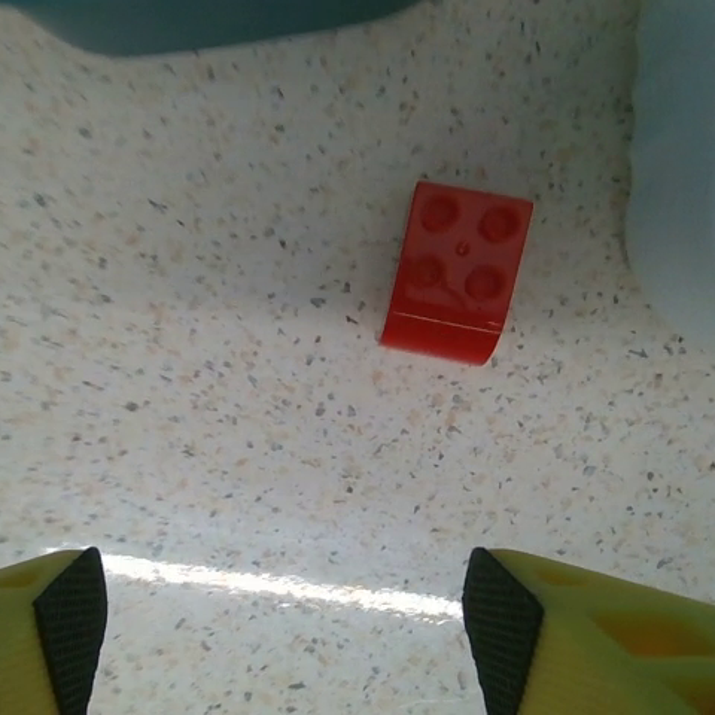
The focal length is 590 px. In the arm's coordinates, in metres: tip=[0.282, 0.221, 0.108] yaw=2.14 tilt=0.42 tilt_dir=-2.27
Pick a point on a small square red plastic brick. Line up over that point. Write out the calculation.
Small square red plastic brick: at (464, 242)
Going straight down, the gripper lands at: (323, 452)
Gap right in the image ≈ 0.040 m
Gap up in the image ≈ 0.062 m
Image right, in the arm's axes = (cos(yaw), sin(yaw)) = (cos(2.14), sin(2.14)) = (-0.539, 0.842)
Image up, in the arm's axes = (-sin(yaw), cos(yaw)) = (-0.842, -0.539)
Move = gap right × image right + gap up × image up = 0.040 × (-0.539, 0.842) + 0.062 × (-0.842, -0.539) = (-0.074, 0.000) m
Goal = tip + move = (0.282, 0.221) + (-0.074, 0.000) = (0.208, 0.221) m
Distance to move = √((-0.074)² + 0.000²) = 0.074 m
Lined up before moving (within 0.02 m)? 0.074 ≥ 0.02, so no
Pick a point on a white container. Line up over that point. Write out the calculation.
White container: at (688, 207)
Going straight down, the gripper lands at: (323, 452)
Gap right in the image ≈ 0.080 m
Gap up in the image ≈ 0.064 m
Image right, in the arm's axes = (cos(yaw), sin(yaw)) = (cos(2.14), sin(2.14)) = (-0.539, 0.842)
Image up, in the arm's axes = (-sin(yaw), cos(yaw)) = (-0.842, -0.539)
Move = gap right × image right + gap up × image up = 0.080 × (-0.539, 0.842) + 0.064 × (-0.842, -0.539) = (-0.097, 0.033) m
Goal = tip + move = (0.282, 0.221) + (-0.097, 0.033) = (0.185, 0.254) m
Distance to move = √((-0.097)² + 0.033²) = 0.102 m
Lined up before moving (within 0.02 m)? 0.102 ≥ 0.02, so no
